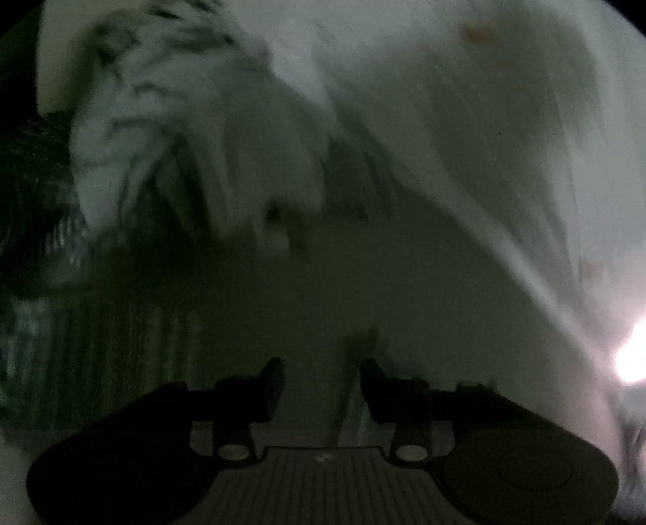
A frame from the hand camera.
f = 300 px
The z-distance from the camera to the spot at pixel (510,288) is 18in.
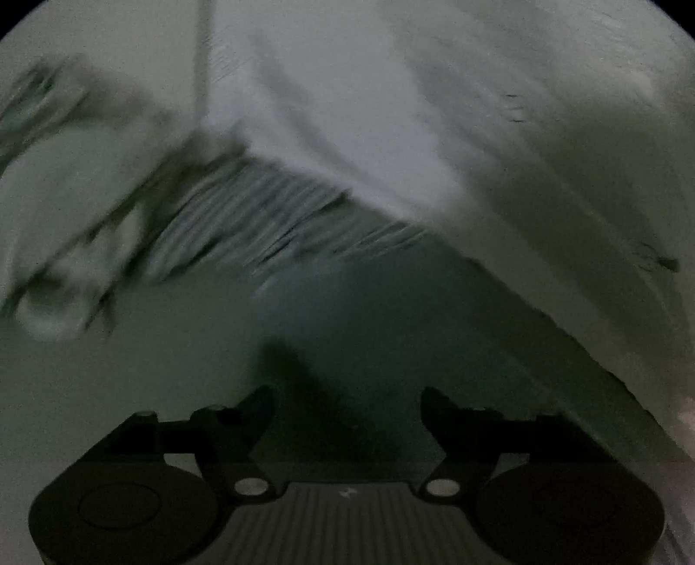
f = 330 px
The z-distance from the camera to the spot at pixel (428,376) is 9in.
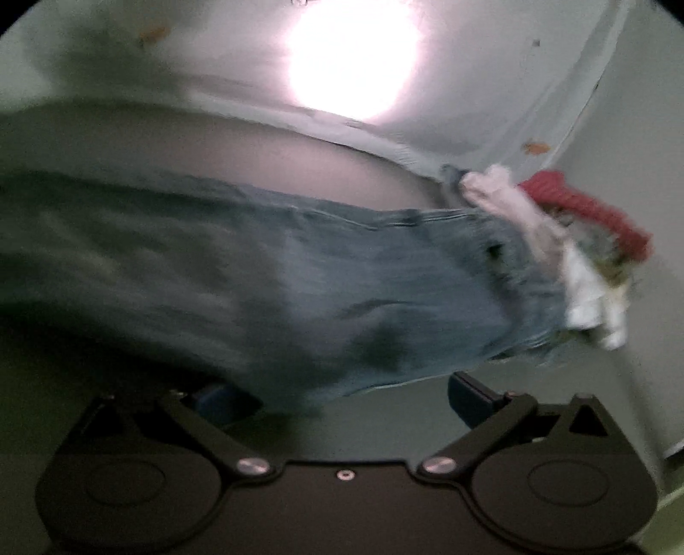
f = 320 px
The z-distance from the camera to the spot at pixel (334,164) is 22in.
